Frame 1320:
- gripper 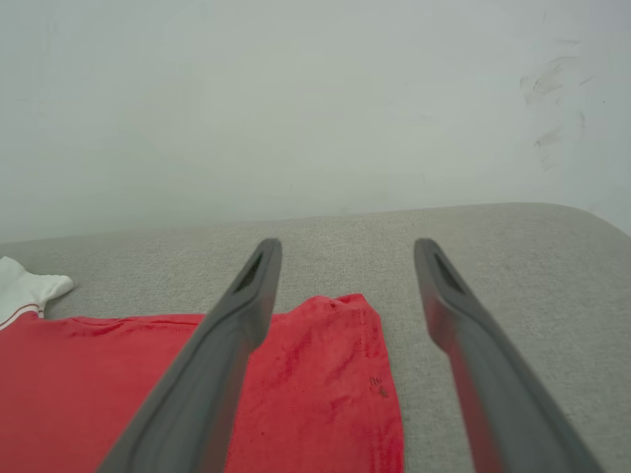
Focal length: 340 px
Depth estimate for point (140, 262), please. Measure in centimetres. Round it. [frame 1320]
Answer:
37 centimeters.
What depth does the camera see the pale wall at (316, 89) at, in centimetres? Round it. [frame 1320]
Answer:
51 centimeters.
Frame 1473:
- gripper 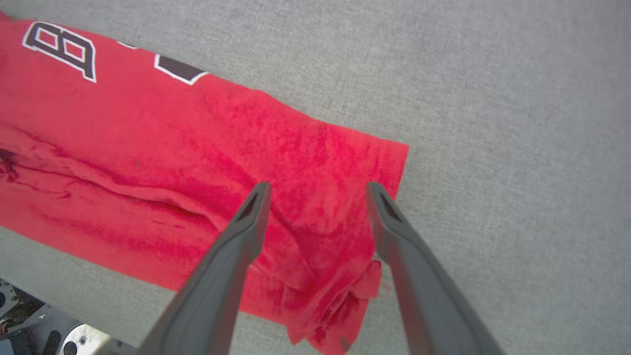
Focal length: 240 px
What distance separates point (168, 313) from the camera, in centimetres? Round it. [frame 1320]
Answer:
29 centimeters.
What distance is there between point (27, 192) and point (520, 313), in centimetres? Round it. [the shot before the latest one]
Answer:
82 centimeters.
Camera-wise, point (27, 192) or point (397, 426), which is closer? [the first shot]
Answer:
Point (397, 426).
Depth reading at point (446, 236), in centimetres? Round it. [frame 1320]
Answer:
34 centimeters.
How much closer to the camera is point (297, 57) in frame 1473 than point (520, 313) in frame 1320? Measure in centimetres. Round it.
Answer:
6 centimeters.
